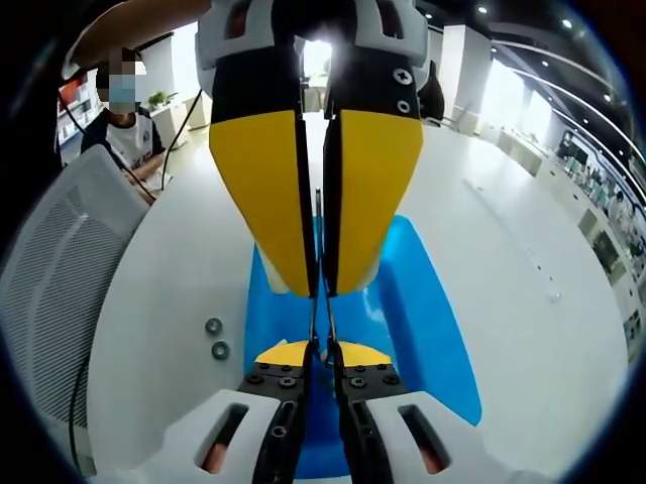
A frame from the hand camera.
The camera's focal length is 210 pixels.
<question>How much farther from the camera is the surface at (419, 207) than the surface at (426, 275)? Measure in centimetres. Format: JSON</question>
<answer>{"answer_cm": 14}</answer>
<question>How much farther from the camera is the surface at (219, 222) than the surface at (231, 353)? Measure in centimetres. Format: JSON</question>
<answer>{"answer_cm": 10}</answer>
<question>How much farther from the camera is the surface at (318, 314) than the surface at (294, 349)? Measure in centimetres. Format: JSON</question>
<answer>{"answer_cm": 7}</answer>
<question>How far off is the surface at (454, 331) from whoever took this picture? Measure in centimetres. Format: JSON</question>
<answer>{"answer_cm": 10}</answer>
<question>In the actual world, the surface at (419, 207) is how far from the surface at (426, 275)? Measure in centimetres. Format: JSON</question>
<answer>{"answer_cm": 17}</answer>
